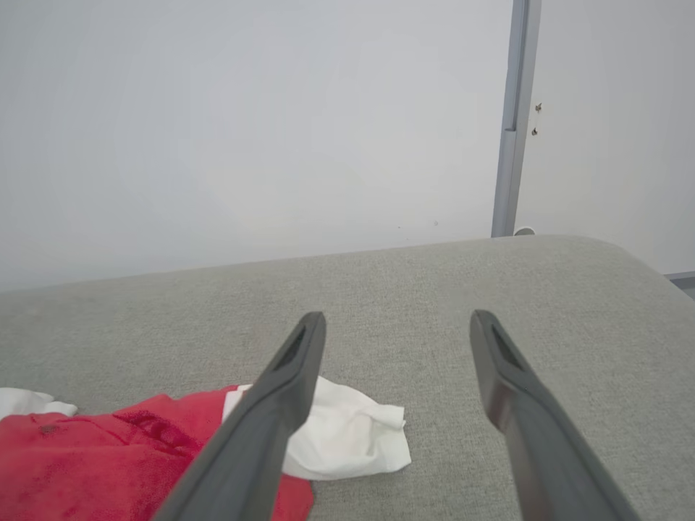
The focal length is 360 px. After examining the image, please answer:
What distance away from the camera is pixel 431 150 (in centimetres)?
55.6

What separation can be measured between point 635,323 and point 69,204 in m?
0.758

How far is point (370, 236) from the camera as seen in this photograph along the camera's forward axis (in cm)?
63.4

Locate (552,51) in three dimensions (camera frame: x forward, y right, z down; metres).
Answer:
(0.535, 0.325, -0.335)

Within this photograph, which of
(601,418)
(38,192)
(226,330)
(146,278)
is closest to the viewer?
(601,418)

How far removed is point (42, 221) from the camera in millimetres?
612

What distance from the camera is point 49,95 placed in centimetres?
51.5

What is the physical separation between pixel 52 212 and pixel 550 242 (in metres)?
0.735

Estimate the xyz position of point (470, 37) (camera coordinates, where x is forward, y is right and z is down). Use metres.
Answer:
(0.476, 0.168, -0.306)

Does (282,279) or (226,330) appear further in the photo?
(282,279)

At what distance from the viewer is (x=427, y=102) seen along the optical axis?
520 mm

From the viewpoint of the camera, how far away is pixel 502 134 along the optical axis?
0.580 m

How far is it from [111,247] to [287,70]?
0.411m

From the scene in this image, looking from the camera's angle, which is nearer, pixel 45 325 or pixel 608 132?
pixel 45 325

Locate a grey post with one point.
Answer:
[511, 115]

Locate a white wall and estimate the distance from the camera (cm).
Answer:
(217, 109), 52.7 cm

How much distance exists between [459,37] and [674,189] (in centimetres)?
58.1

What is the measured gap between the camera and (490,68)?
1.620 ft

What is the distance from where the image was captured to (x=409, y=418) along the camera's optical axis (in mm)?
242
